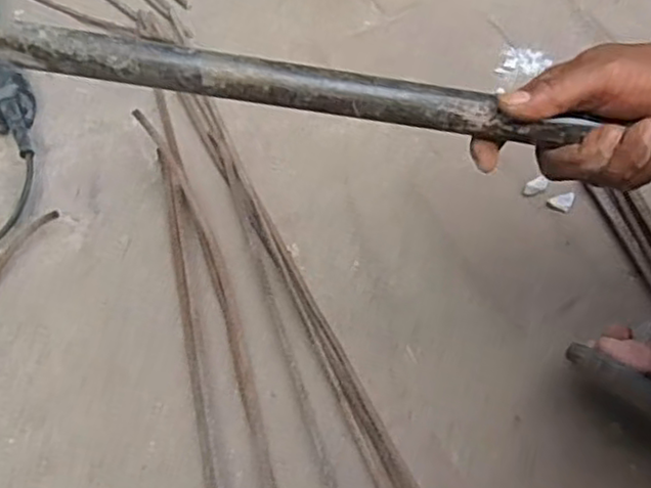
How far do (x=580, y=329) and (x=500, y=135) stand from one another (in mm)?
299

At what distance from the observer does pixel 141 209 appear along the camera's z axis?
2.385ft

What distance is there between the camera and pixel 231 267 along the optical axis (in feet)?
2.172

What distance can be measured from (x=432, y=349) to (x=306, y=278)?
0.139m

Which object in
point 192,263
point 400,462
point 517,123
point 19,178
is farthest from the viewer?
point 19,178

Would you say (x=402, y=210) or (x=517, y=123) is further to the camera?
(x=402, y=210)

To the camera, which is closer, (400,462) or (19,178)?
(400,462)

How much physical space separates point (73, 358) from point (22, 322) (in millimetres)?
66

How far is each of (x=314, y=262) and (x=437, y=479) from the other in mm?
236

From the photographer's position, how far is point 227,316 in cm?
64.1

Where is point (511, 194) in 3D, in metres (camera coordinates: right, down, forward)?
(0.194, -0.051, 0.718)

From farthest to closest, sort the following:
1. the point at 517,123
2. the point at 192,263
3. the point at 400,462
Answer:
the point at 192,263, the point at 400,462, the point at 517,123

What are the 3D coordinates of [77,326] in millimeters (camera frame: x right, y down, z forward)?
(-233, 78, 657)

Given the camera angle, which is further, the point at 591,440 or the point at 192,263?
the point at 192,263

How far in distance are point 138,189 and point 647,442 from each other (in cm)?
54.9

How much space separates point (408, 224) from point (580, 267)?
0.175m

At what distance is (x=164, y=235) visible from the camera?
710 millimetres

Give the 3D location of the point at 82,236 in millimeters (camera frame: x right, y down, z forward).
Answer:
(-245, -7, 709)

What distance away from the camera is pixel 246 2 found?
87.1cm

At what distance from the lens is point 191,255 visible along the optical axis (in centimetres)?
66.7

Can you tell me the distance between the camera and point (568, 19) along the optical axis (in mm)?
843

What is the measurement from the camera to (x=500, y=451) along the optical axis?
590mm

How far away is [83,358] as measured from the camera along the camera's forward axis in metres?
0.641
